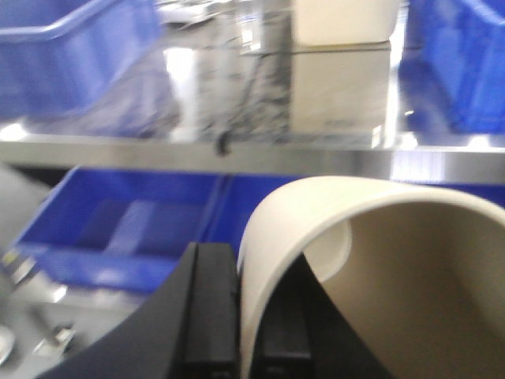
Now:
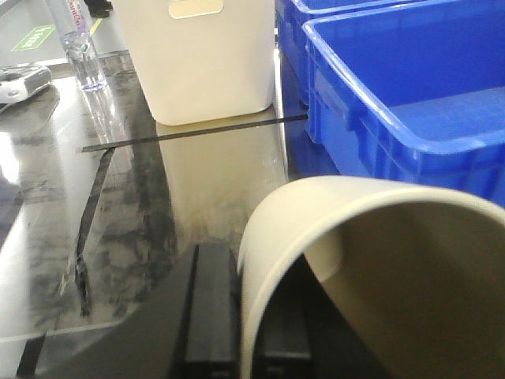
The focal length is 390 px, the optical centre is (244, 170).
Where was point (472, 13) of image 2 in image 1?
out of view
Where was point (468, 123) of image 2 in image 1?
out of view
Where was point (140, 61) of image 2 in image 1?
out of view
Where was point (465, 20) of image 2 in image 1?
out of view
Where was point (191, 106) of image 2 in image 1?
[329, 30]
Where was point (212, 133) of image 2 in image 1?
[342, 52]
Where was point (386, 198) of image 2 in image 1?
on the gripper
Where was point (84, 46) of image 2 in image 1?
out of view
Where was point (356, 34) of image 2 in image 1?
out of view
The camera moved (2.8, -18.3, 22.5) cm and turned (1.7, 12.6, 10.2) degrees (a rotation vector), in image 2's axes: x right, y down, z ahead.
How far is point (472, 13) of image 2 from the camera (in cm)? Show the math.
Same point in image 1: out of view, so can't triangulate
Depth by eye ≈ 55.4 cm
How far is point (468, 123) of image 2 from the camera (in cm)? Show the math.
Same point in image 1: out of view, so can't triangulate
Depth by eye ≈ 57.3 cm
